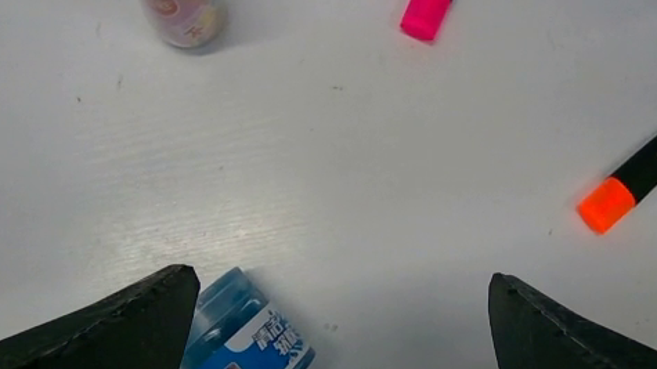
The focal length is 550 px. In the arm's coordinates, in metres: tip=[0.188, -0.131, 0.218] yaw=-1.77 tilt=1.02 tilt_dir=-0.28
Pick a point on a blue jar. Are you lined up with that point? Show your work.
Blue jar: at (245, 354)
Going straight down, the gripper lands at: (309, 286)
Error right in the picture ≈ -0.035 m
Error up in the picture ≈ -0.037 m
Picture right, in the arm's axes = (cos(yaw), sin(yaw)) = (cos(-1.77), sin(-1.77)) = (-0.198, -0.980)
Picture up, in the arm's axes = (-sin(yaw), cos(yaw)) = (0.980, -0.198)
Move = error right × picture right + error up × picture up = -0.035 × (-0.198, -0.980) + (-0.037) × (0.980, -0.198) = (-0.029, 0.042) m
Goal = tip + move = (0.188, -0.131) + (-0.029, 0.042) = (0.159, -0.089) m
Distance to move = √((-0.029)² + 0.042²) = 0.051 m
Lined up (within 0.02 m)? 0.051 ≥ 0.02, so no
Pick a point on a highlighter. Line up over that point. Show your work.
Highlighter: at (639, 174)
Going straight down, the gripper lands at: (309, 286)
Error right in the picture ≈ 0.224 m
Error up in the picture ≈ 0.079 m
Picture right, in the arm's axes = (cos(yaw), sin(yaw)) = (cos(-1.77), sin(-1.77)) = (-0.198, -0.980)
Picture up, in the arm's axes = (-sin(yaw), cos(yaw)) = (0.980, -0.198)
Move = error right × picture right + error up × picture up = 0.224 × (-0.198, -0.980) + 0.079 × (0.980, -0.198) = (0.033, -0.235) m
Goal = tip + move = (0.188, -0.131) + (0.033, -0.235) = (0.221, -0.366) m
Distance to move = √(0.033² + (-0.235)²) = 0.237 m
Lined up before moving (within 0.02 m)? 0.237 ≥ 0.02, so no
